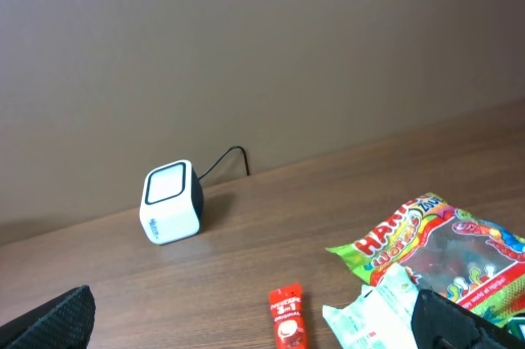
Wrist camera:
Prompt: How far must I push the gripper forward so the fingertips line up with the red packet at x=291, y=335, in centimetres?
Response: 12.9

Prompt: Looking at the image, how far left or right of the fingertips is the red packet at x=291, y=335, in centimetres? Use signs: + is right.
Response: 3.2

